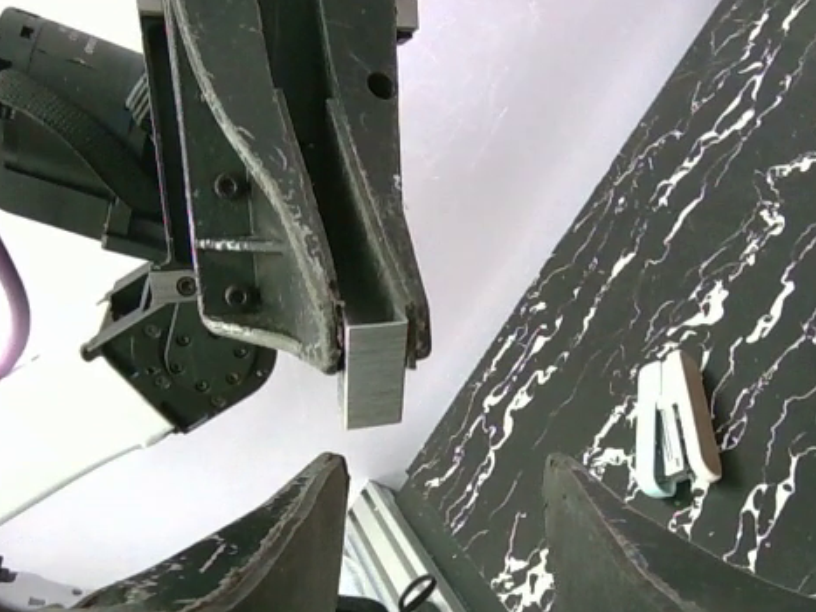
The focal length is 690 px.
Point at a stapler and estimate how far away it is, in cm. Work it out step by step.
Position in the image: (694, 417)
Endpoints: (636, 431), (709, 415)
Size in the image = √((709 − 636)² + (431 − 415)²) = 75 px
True size ≈ 5.2 cm
Depth = focal length × true size ÷ size in the image = 690 × 5.2 ÷ 75 = 47.8 cm
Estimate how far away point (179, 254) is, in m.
0.208
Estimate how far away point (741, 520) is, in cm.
43.6
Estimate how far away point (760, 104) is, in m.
0.594
